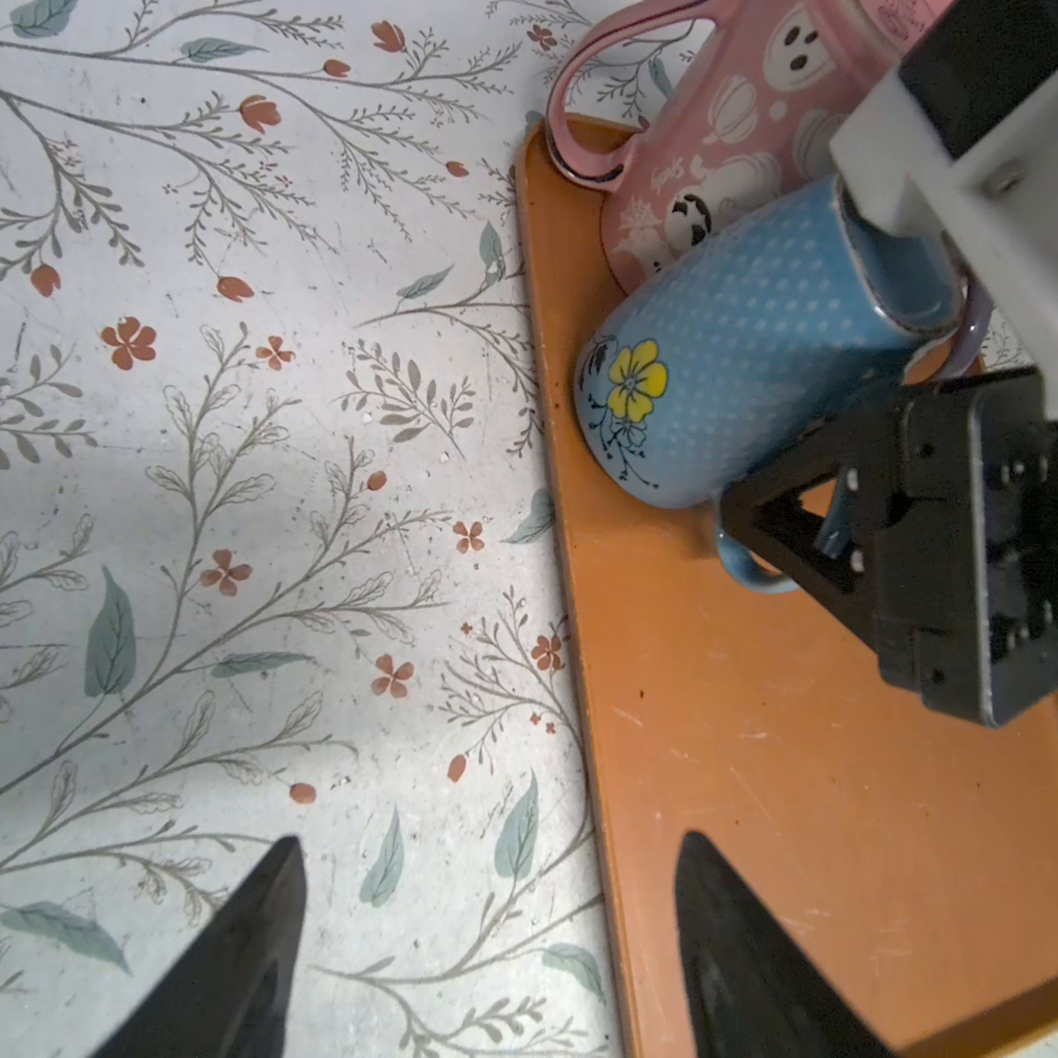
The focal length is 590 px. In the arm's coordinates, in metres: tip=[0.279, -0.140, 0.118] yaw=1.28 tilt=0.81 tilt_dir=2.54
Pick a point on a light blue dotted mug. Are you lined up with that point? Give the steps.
Light blue dotted mug: at (732, 367)
Spot straight below the gripper: (382, 800)
Gap right in the image: about 0.088 m
Gap up in the image: about 0.117 m
Image right, in the arm's axes = (cos(yaw), sin(yaw)) = (cos(1.28), sin(1.28)) = (0.287, 0.958)
Image up, in the arm's axes = (-sin(yaw), cos(yaw)) = (-0.958, 0.287)
Move = gap right * image right + gap up * image up = 0.088 * (0.287, 0.958) + 0.117 * (-0.958, 0.287) = (-0.087, 0.118) m
New position = tip + move = (0.279, -0.140) + (-0.087, 0.118) = (0.192, -0.022) m
Distance to move = sqrt((-0.087)^2 + 0.118^2) = 0.147 m
Lined up (within 0.02 m)? 0.147 >= 0.02, so no
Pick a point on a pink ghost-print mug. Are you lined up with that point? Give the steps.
Pink ghost-print mug: at (696, 137)
Spot straight below the gripper: (382, 800)
Gap right in the image: about 0.089 m
Gap up in the image: about 0.204 m
Image right, in the arm's axes = (cos(yaw), sin(yaw)) = (cos(1.28), sin(1.28)) = (0.287, 0.958)
Image up, in the arm's axes = (-sin(yaw), cos(yaw)) = (-0.958, 0.287)
Move = gap right * image right + gap up * image up = 0.089 * (0.287, 0.958) + 0.204 * (-0.958, 0.287) = (-0.170, 0.144) m
New position = tip + move = (0.279, -0.140) + (-0.170, 0.144) = (0.109, 0.004) m
Distance to move = sqrt((-0.170)^2 + 0.144^2) = 0.223 m
Lined up (within 0.02 m)? 0.223 >= 0.02, so no
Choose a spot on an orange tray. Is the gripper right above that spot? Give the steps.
Orange tray: at (833, 825)
Spot straight below the gripper: (382, 800)
Gap right in the image: about 0.180 m
Gap up in the image: about -0.016 m
Image right, in the arm's axes = (cos(yaw), sin(yaw)) = (cos(1.28), sin(1.28)) = (0.287, 0.958)
Image up, in the arm's axes = (-sin(yaw), cos(yaw)) = (-0.958, 0.287)
Move = gap right * image right + gap up * image up = 0.180 * (0.287, 0.958) + (-0.016) * (-0.958, 0.287) = (0.067, 0.168) m
New position = tip + move = (0.279, -0.140) + (0.067, 0.168) = (0.346, 0.028) m
Distance to move = sqrt(0.067^2 + 0.168^2) = 0.181 m
Lined up (within 0.02 m)? 0.181 >= 0.02, so no
